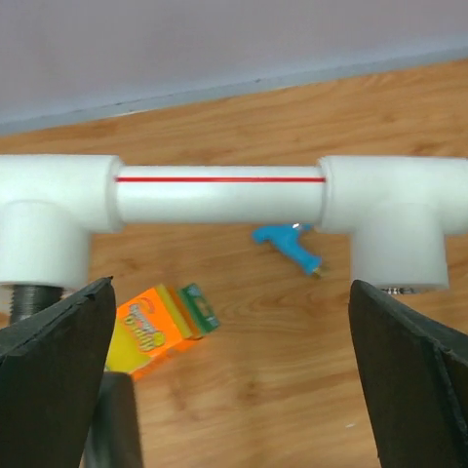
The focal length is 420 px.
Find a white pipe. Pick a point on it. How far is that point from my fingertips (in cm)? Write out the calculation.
Where the fingertips would meet: at (231, 287), depth ≈ 14.9 cm
White pipe: at (166, 194), depth ≈ 17.1 cm
Ahead = object depth - fingertip depth = 17.1 - 14.9 = 2.2 cm
Right of the fingertips ≈ -2.7 cm
Down from the fingertips ≈ -3.5 cm
Distance = √(ahead² + right² + down²) = √(2.2² + (-2.7)² + (-3.5)²) = 4.9 cm
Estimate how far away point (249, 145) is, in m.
0.63
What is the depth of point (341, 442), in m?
0.49
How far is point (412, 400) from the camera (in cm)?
9.7
